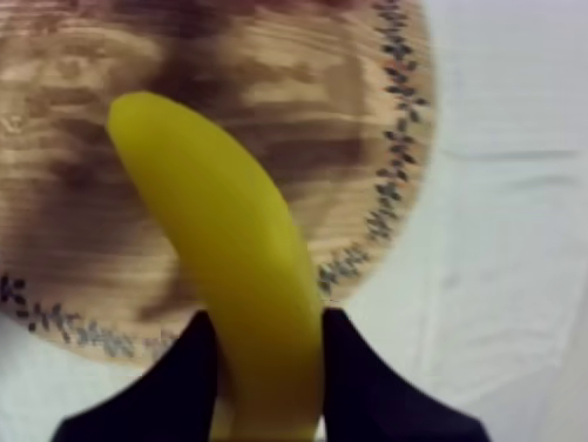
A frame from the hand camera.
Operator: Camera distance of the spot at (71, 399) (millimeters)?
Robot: approximately 263 millimeters
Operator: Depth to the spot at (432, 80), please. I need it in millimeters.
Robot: approximately 254 millimeters
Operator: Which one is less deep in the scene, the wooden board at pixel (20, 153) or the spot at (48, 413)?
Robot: the wooden board at pixel (20, 153)
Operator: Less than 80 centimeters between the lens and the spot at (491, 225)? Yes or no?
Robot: yes
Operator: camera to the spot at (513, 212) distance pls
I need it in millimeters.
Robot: approximately 318 millimeters
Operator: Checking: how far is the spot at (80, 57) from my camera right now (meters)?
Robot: approximately 0.203 meters
